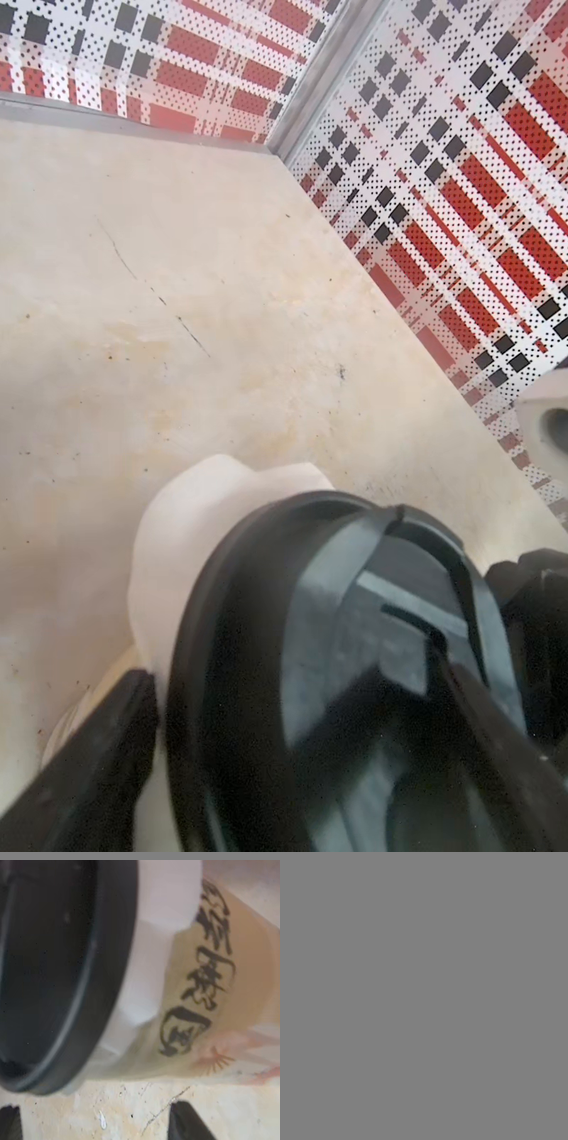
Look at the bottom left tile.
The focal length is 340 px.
the spot at <196, 1071> distance from viewpoint: 0.115 metres
camera depth of the spot at <258, 1054>: 0.126 metres
range delta the spot at <121, 1101> minus the spot at <201, 1134>: 0.235 metres
sensor-to-spot at <274, 1130> distance: 0.221 metres
sensor-to-spot at <32, 1125> distance: 0.436 metres
